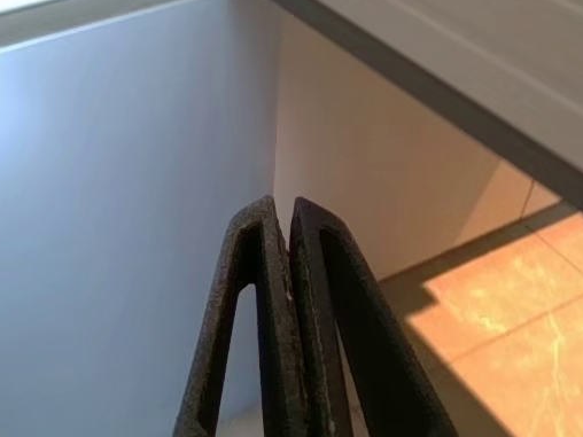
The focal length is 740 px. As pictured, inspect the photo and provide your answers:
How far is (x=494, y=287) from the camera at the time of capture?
59.45 inches

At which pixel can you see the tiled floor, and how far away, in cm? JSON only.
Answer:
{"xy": [576, 371], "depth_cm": 138.0}

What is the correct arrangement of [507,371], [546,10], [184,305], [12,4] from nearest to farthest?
[546,10] → [12,4] → [184,305] → [507,371]

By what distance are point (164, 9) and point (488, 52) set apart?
341 mm

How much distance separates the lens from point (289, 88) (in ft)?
2.945

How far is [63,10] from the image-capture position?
26.98 inches

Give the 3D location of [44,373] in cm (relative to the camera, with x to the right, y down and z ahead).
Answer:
(-31.5, 19.7, 90.3)

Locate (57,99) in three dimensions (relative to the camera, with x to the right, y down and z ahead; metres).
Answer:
(-0.224, -0.114, 0.690)

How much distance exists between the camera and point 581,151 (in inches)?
18.11

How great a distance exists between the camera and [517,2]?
458 millimetres

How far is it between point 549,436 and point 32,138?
0.995m

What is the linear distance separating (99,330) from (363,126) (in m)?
0.462

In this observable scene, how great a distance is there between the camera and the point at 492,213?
1.447 metres

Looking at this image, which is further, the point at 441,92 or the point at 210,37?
the point at 210,37

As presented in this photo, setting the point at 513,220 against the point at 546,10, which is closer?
the point at 546,10

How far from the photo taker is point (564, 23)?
0.437 meters

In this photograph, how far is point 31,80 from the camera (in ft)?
2.177

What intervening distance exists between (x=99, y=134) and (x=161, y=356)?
1.278 feet
